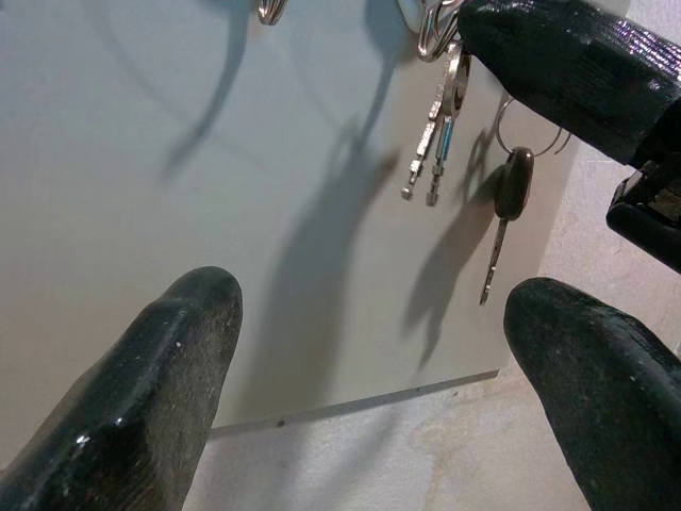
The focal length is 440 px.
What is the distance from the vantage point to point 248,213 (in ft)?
0.530

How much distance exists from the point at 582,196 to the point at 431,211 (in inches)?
4.53

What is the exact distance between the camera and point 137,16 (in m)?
0.124

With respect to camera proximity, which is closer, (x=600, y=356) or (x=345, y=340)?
(x=600, y=356)

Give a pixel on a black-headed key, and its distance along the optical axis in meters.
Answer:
(510, 186), 0.195 meters

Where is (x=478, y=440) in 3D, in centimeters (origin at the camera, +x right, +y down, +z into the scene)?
(9.5, 13.1, 30.4)

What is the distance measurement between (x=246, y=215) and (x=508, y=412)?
0.249 metres

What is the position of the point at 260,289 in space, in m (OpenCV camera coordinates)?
(-0.034, 0.014, 0.175)

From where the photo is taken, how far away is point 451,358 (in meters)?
0.251

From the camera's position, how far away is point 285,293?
0.597ft

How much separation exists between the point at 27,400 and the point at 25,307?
3.6 centimetres

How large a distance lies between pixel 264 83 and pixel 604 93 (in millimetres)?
104

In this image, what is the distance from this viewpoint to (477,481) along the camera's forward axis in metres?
0.324

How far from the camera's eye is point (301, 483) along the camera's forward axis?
0.233 m

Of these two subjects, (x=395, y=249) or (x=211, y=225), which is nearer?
(x=211, y=225)

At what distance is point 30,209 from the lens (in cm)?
12.9

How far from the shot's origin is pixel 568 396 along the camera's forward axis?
7.9 cm

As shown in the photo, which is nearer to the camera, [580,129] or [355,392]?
[580,129]
